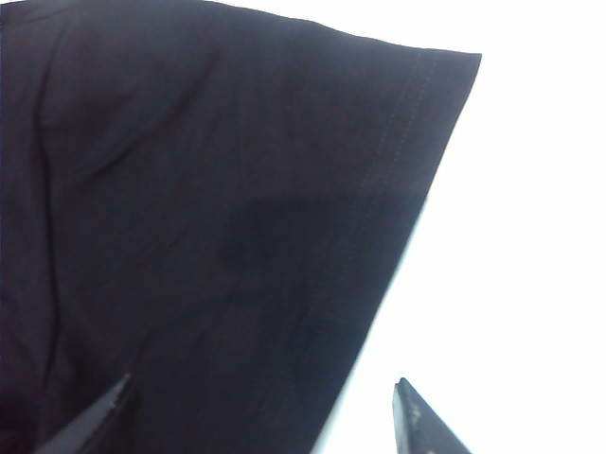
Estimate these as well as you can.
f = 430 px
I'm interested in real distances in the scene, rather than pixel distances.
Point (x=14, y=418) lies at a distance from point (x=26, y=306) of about 49 mm.
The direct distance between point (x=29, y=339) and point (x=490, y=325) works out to 195 mm.
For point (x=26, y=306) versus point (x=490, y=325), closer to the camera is point (x=490, y=325).
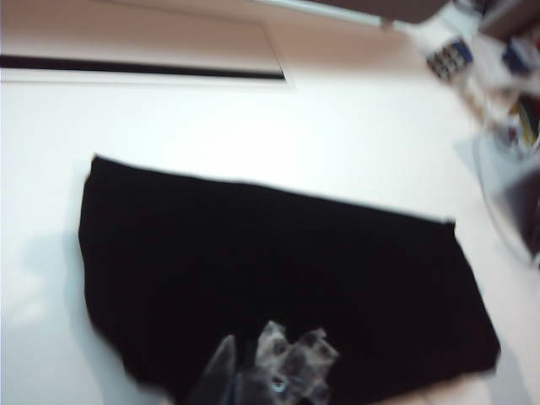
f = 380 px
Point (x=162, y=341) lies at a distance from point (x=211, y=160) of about 184 mm.
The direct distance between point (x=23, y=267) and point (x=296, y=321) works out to 228 mm.
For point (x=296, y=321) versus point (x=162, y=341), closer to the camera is point (x=162, y=341).
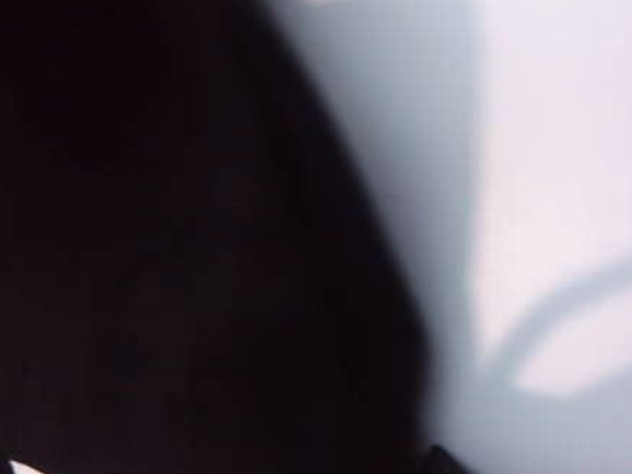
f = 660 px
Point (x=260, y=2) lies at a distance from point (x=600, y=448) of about 88 mm.
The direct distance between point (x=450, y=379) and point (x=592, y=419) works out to 20 mm.
